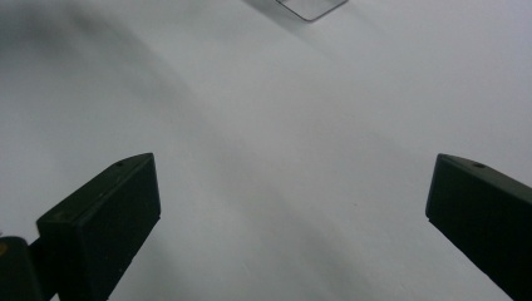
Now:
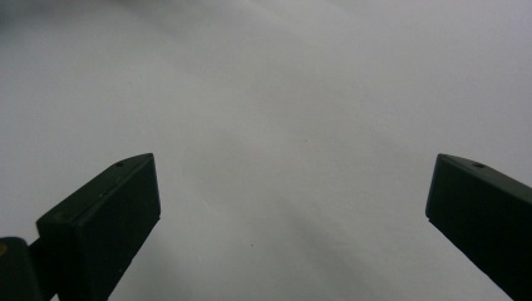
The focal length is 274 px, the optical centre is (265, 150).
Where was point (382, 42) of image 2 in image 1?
[438, 96]
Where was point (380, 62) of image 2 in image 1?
[437, 119]
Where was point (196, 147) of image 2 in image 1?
[237, 201]
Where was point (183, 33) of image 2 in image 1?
[228, 70]
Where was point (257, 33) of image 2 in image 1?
[305, 76]
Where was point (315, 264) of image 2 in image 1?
out of view
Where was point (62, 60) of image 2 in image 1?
[104, 91]
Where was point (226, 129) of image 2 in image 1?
[269, 184]
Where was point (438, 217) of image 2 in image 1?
on the gripper
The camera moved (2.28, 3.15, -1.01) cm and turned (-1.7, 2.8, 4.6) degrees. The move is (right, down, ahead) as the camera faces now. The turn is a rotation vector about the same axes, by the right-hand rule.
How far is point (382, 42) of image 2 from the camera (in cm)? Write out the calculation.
In image 1: (438, 96)
Lens distortion: small
Corrected for the turn = (438, 96) rotated by (1.7, -2.8, -4.6) degrees = (416, 76)
Parallax in x = 416 - 382 = 34 px
Pixels from centre = 416 - 265 = 151 px
Depth = (focal length × move right - pixels from centre × move ahead) / parallax = (274 × 2.28 - 151 × (-1.01)) / 34 = (624.72 - (-152.51)) / 34 = 777.23 / 34 = 22.9 cm
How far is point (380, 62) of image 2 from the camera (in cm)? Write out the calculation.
In image 1: (437, 119)
Lens distortion: small
Corrected for the turn = (437, 119) rotated by (1.7, -2.8, -4.6) degrees = (416, 99)
Parallax in y = 99 - 62 = 37 px
Pixels from centre = 99 - 150 = -51 px
Depth = (focal length × move down - pixels from centre × move ahead) / parallax = (274 × 3.15 - (-51) × (-1.01)) / 37 = (863.1 - 51.51) / 37 = 811.59 / 37 = 21.9 cm
